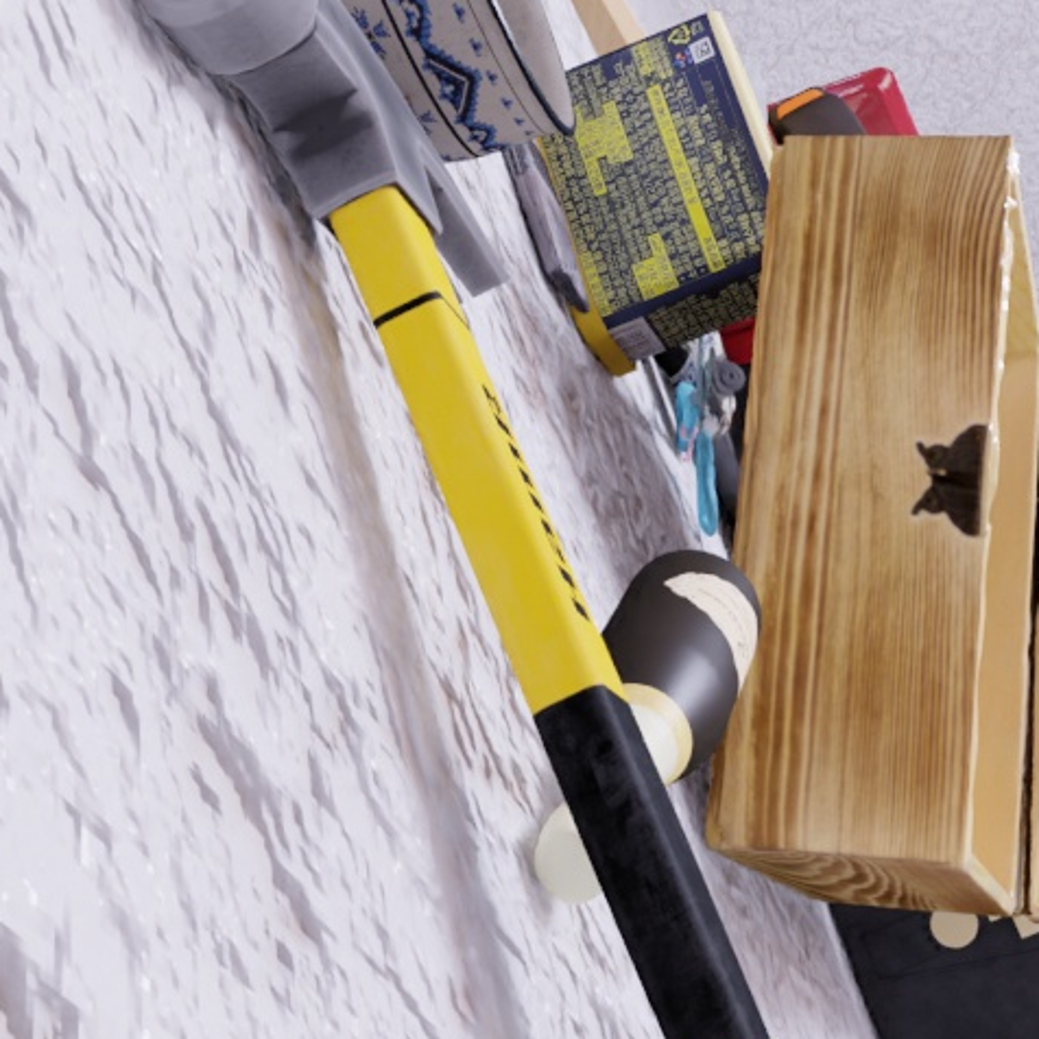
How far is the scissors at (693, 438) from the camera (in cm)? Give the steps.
Edges: (690, 347), (709, 536)
True size across the view ≈ 9.2 cm
Size in pixels = √((709 - 690)² + (536 - 347)²) = 190 px
Focal length ≈ 2000 px
Depth = focal length × true size / size in pixels = 2000 × 9.2 / 190 = 96.8 cm
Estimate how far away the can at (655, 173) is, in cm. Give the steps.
Edges: (655, 33), (653, 356)
True size across the view ≈ 14.6 cm
Size in pixels = √((655 - 653)² + (356 - 33)²) = 323 px
Depth = focal length × true size / size in pixels = 2000 × 14.6 / 323 = 90.4 cm
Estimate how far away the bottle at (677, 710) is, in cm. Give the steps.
Edges: (713, 554), (577, 903)
True size across the view ≈ 10.5 cm
Size in pixels = √((713 - 577)² + (903 - 554)²) = 375 px
Depth = focal length × true size / size in pixels = 2000 × 10.5 / 375 = 56.0 cm
